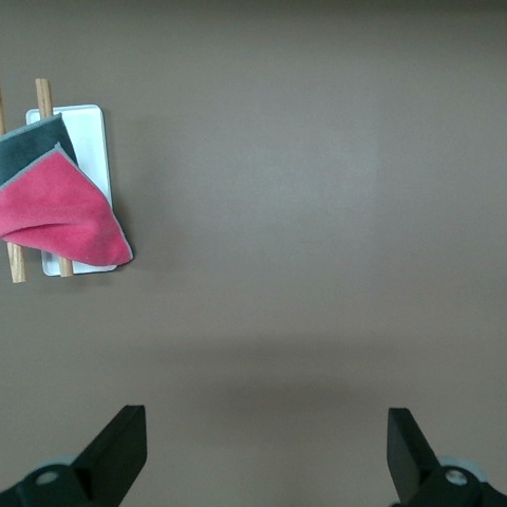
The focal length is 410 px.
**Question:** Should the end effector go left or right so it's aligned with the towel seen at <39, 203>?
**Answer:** Hmm, left.

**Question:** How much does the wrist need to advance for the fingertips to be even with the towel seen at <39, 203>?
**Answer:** Still 32.4 cm.

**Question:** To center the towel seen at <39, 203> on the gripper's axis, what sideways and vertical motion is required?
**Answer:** You'd move 29.1 cm left and 9.9 cm up.

